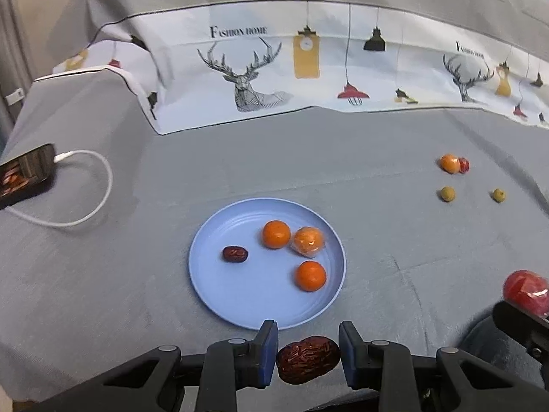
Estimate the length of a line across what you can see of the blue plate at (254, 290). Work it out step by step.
Physical size ≈ 19.6 cm
Edges: (188, 263), (346, 263)
Apparent size = 346 - 188 = 158 px
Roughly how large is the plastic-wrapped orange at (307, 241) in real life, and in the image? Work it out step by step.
Physical size ≈ 4.0 cm
Edges: (299, 253), (317, 228)
Apparent size = √((317 - 299)² + (253 - 228)²) = 31 px
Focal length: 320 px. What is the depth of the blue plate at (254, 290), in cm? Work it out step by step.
Distance from the camera = focal length × physical size / apparent size = 320 × 19.6 / 158 = 39.7 cm
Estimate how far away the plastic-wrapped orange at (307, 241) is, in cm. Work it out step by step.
Distance from the camera = focal length × physical size / apparent size = 320 × 4.0 / 31 = 41.3 cm
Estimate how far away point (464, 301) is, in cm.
40.8
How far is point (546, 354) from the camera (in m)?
0.116
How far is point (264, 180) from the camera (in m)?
0.497
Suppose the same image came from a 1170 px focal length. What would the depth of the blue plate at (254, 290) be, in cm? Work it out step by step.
Distance from the camera = focal length × physical size / apparent size = 1170 × 19.6 / 158 = 145.1 cm
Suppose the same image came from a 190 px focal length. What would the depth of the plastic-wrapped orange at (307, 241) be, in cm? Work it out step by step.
Distance from the camera = focal length × physical size / apparent size = 190 × 4.0 / 31 = 24.5 cm
